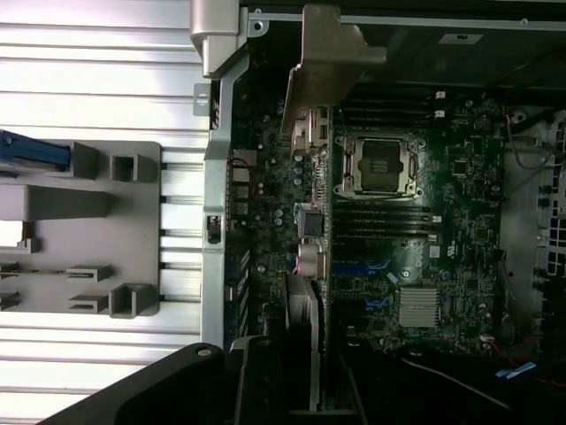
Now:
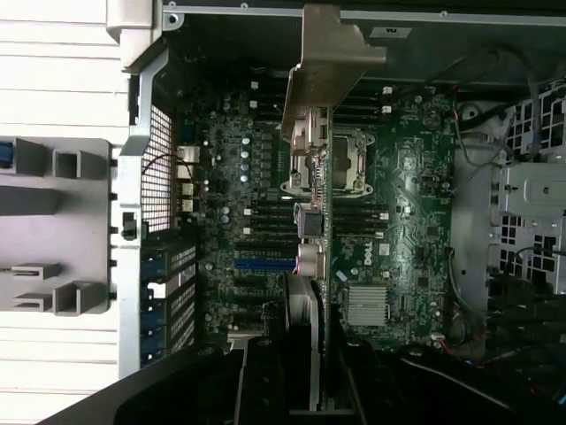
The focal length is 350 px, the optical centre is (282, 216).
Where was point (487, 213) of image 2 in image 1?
[534, 216]
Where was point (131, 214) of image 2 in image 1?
[215, 218]
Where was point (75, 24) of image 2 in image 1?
[128, 29]
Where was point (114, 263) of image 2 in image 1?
[165, 265]
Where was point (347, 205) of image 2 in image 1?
[398, 208]
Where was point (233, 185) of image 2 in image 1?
[286, 188]
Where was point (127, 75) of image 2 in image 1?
[208, 80]
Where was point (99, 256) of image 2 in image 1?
[150, 258]
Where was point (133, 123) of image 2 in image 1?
[212, 127]
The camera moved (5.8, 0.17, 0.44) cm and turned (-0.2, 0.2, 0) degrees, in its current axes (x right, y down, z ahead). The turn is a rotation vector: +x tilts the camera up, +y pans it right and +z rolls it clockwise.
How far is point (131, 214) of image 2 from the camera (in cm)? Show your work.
In image 1: (215, 218)
Lens distortion: small
Corrected for the turn = (215, 218) rotated by (0.2, -0.2, 0) degrees = (214, 217)
Shift in x = 214 - 131 = 83 px
Pixels from centre = 214 - 282 = -68 px
Depth = (focal length · move right - pixels from centre · move ahead) / shift = (350 · 5.8 - (-68) · 0.44) / 83 = (2030 - (-29.92)) / 83 = 2059.92 / 83 = 24.8 cm
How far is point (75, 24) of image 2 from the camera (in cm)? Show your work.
In image 1: (128, 29)
Lens distortion: small
Corrected for the turn = (128, 29) rotated by (0.2, -0.2, 0) degrees = (126, 27)
Shift in x = 126 - 75 = 51 px
Pixels from centre = 126 - 282 = -156 px
Depth = (focal length · move right - pixels from centre · move ahead) / shift = (350 · 5.8 - (-156) · 0.44) / 51 = (2030 - (-68.64)) / 51 = 2098.64 / 51 = 41.1 cm
